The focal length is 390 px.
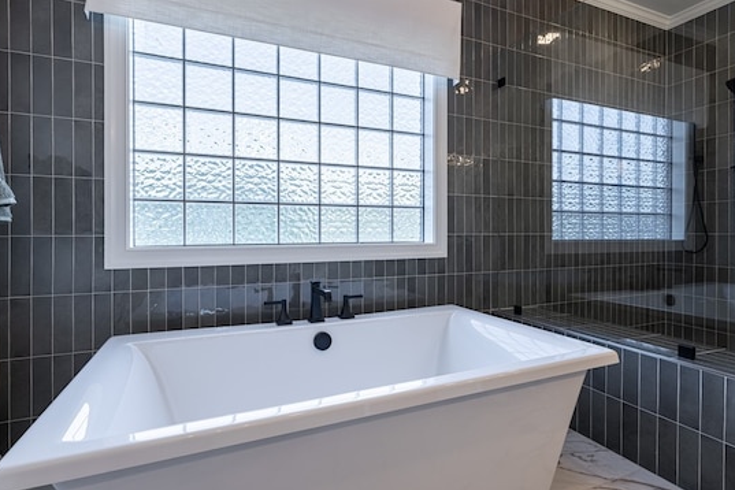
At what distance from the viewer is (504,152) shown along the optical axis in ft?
8.68

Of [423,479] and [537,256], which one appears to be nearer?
[423,479]

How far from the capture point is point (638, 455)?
5.98 feet

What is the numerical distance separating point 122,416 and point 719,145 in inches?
125

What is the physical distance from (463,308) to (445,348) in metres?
0.27

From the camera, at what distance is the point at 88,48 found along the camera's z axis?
5.40 ft

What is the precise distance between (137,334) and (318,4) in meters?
1.82

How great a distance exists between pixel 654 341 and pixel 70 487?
225cm

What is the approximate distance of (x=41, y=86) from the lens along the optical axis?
5.21 ft

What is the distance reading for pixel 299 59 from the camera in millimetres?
2105

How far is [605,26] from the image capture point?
2.71 meters

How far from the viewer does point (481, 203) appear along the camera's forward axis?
2576mm

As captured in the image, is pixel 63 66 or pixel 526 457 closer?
pixel 526 457

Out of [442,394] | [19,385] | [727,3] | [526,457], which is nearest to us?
[442,394]

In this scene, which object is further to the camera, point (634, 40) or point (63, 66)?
point (634, 40)

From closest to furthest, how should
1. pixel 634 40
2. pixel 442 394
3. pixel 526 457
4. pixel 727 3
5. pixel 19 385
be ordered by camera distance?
pixel 442 394
pixel 526 457
pixel 19 385
pixel 727 3
pixel 634 40

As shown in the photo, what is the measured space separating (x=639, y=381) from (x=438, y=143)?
1.59 metres

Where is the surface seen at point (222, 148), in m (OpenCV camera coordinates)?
(-0.74, -0.49, 1.95)

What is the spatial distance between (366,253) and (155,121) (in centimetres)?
125

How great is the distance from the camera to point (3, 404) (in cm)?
160

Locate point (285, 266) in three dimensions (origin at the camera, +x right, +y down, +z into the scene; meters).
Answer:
(-0.43, 0.11, 2.02)

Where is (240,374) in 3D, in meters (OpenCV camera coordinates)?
(-0.57, 0.57, 1.73)

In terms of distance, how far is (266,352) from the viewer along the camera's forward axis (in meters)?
1.79
